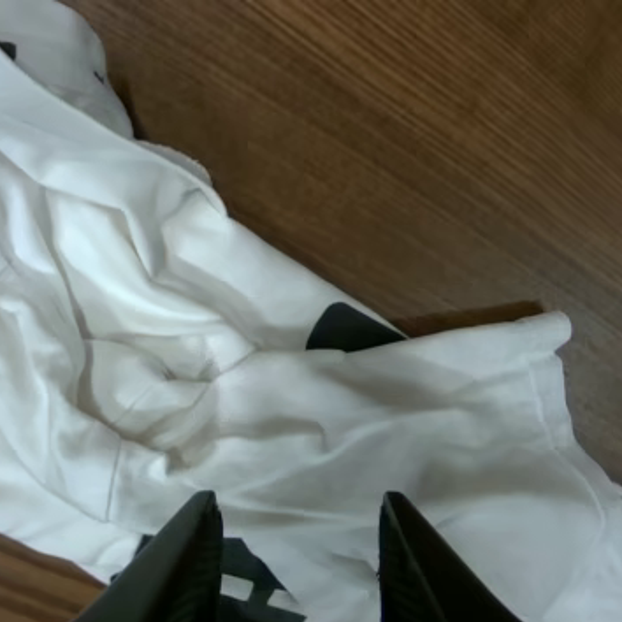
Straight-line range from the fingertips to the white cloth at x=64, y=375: five inches.
